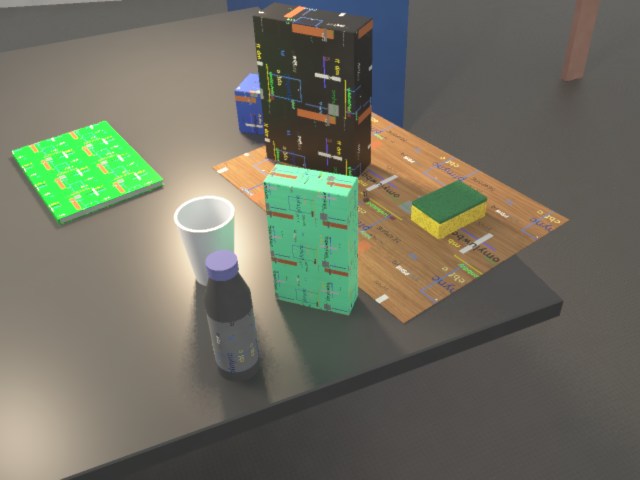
Seen from the camera, the surface at 543,117 lies further off than the box located at 313,237 by about 180.0 centimetres.
The depth at the surface at 101,161 is 103.1 centimetres.
The depth of the book located at 85,171 is 101.0 centimetres.
